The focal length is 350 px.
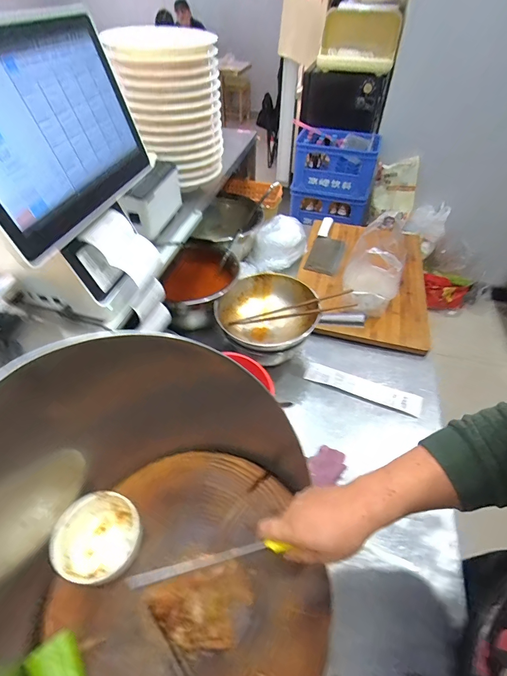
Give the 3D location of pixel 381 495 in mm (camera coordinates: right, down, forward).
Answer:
(142, 174, 389)

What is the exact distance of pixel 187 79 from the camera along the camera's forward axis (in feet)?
2.054

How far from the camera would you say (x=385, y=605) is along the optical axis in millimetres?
529

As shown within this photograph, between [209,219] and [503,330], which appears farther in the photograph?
[503,330]

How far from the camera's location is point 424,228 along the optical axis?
1.830 m

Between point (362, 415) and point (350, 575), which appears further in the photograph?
point (362, 415)

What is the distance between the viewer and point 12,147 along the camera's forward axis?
351 mm

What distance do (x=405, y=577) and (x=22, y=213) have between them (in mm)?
718

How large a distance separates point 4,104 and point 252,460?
0.561m

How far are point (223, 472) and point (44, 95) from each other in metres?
0.555

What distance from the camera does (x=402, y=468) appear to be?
1.322ft

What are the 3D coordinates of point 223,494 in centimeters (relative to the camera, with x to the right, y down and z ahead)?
(-4.8, 24.8, 55.4)

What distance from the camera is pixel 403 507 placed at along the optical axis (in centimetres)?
37.8

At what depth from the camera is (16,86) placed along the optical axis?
13.92 inches

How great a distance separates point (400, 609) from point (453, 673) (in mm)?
85

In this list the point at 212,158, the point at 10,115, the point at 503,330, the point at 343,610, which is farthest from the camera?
the point at 503,330

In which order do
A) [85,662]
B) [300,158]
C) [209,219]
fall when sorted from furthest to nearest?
[300,158]
[209,219]
[85,662]

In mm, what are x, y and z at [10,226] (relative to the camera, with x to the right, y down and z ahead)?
(-244, -112, 352)

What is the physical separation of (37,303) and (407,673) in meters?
0.729

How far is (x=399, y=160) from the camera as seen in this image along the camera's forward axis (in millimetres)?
1730

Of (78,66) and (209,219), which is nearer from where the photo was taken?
(78,66)

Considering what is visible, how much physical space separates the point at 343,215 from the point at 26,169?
1712 millimetres

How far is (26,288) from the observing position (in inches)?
20.03
